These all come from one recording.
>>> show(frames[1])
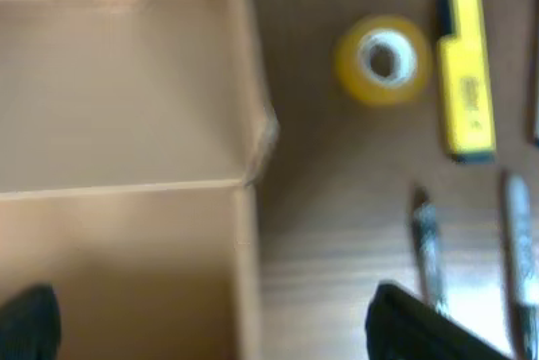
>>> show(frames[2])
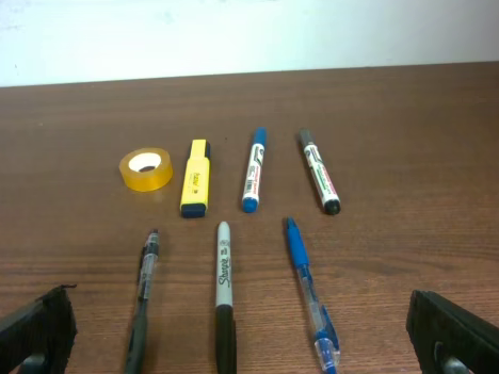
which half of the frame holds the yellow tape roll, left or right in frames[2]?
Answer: left
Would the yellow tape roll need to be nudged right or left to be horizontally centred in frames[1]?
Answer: left
